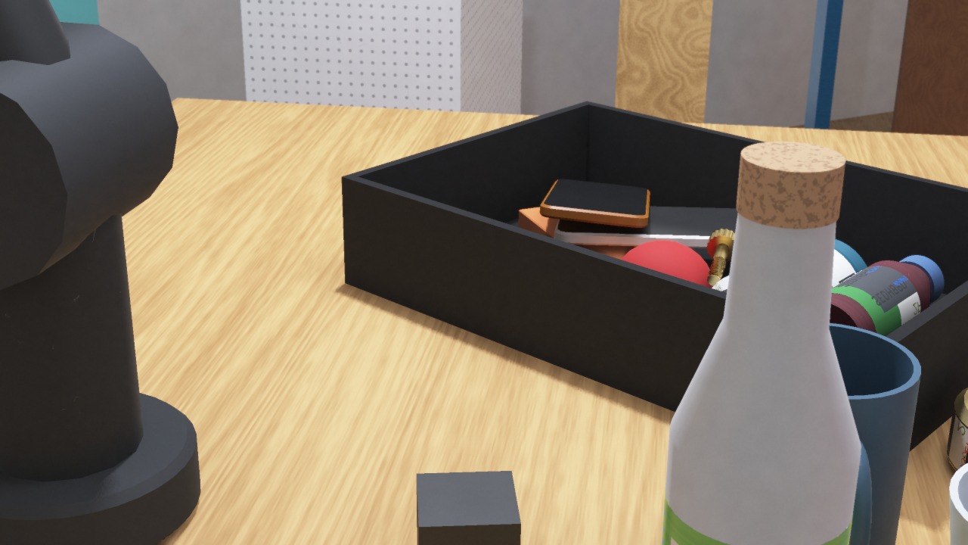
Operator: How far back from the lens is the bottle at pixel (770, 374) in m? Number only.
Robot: 0.394
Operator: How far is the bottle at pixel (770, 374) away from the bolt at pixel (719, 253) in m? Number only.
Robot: 0.388
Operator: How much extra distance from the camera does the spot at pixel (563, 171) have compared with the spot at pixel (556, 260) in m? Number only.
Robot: 0.275
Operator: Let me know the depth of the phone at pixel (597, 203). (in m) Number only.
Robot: 0.884
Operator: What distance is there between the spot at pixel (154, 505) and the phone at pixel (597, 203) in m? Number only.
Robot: 0.396
